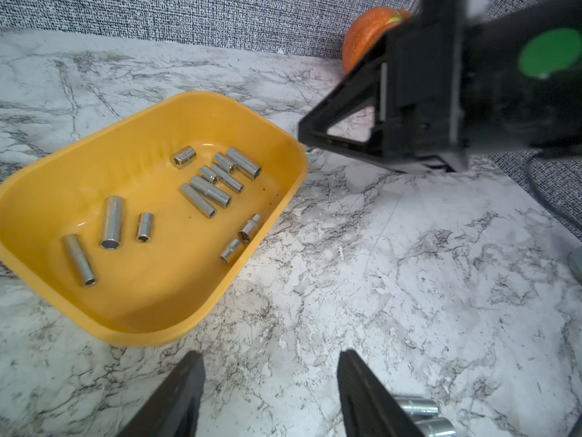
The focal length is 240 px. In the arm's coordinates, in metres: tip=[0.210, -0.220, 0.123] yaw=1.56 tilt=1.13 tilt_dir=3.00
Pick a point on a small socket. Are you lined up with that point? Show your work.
Small socket: at (144, 232)
Going straight down, the gripper lands at: (226, 387)
Offset right in the image ≈ -0.085 m
Offset up in the image ≈ 0.106 m
Image right, in the arm's axes = (cos(yaw), sin(yaw)) = (cos(1.56), sin(1.56)) = (0.011, 1.000)
Image up, in the arm's axes = (-sin(yaw), cos(yaw)) = (-1.000, 0.011)
Move = offset right × image right + offset up × image up = -0.085 × (0.011, 1.000) + 0.106 × (-1.000, 0.011) = (-0.107, -0.084) m
Goal = tip + move = (0.210, -0.220) + (-0.107, -0.084) = (0.103, -0.304) m
Distance to move = √((-0.107)² + (-0.084)²) = 0.136 m
Lined up (within 0.02 m)? 0.136 ≥ 0.02, so no
